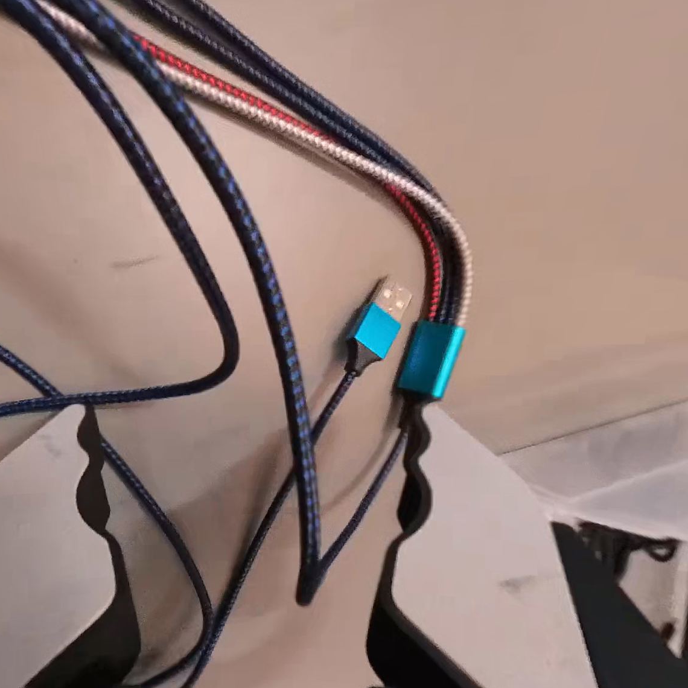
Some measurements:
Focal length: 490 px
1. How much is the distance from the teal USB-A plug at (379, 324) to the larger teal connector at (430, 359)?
around 0.9 in
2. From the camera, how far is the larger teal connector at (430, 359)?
around 7.1 in
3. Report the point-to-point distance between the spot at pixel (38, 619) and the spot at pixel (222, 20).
around 6.0 in
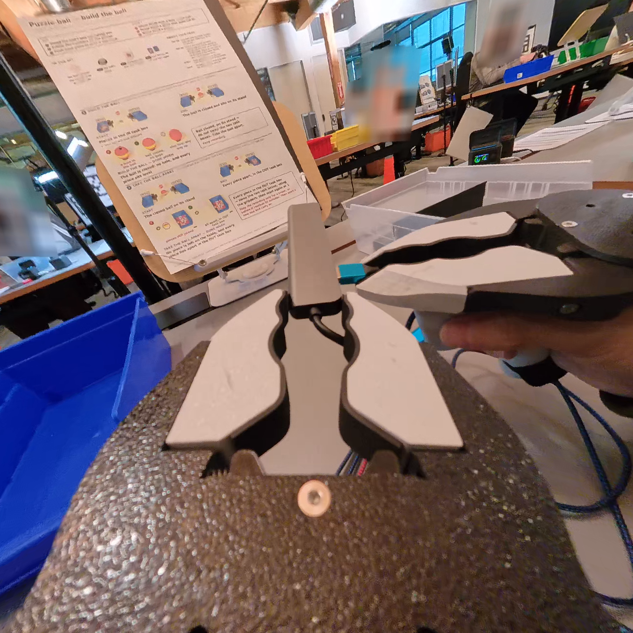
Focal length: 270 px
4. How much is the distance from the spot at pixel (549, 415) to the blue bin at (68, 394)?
around 23.7 in
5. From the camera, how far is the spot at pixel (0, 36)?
around 130.2 in
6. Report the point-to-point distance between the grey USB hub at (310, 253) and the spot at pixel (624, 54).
around 181.0 in
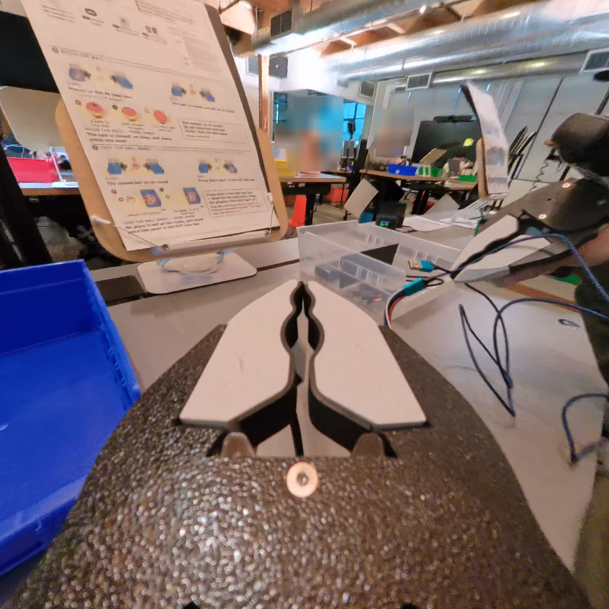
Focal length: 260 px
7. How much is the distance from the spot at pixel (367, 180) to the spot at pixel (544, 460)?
around 146.4 in
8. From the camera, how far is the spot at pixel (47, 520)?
around 6.2 in
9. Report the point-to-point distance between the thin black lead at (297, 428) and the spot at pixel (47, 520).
around 7.2 in
